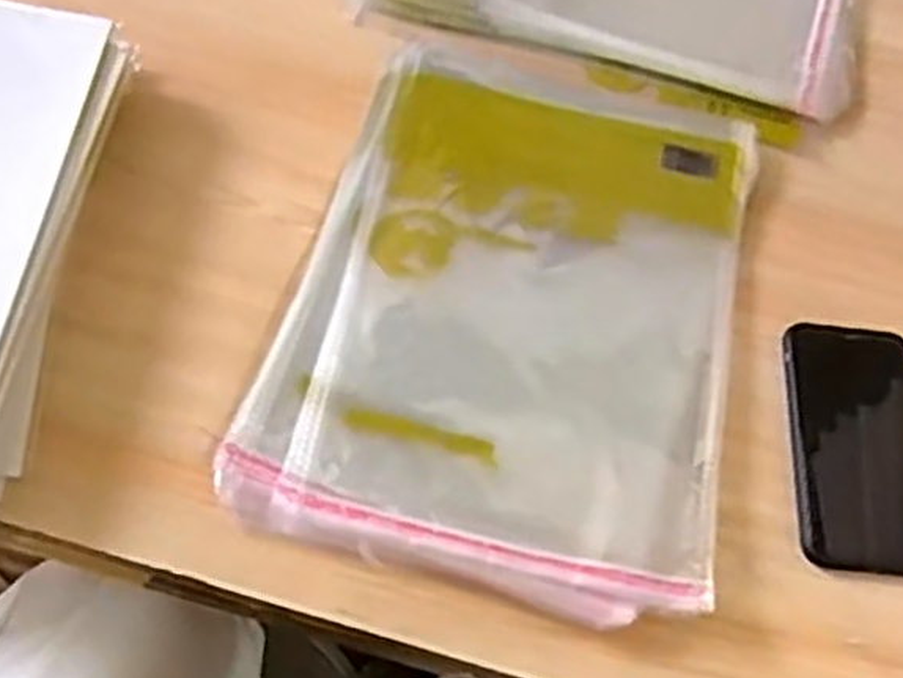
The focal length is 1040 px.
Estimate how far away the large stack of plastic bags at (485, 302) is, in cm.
61.4
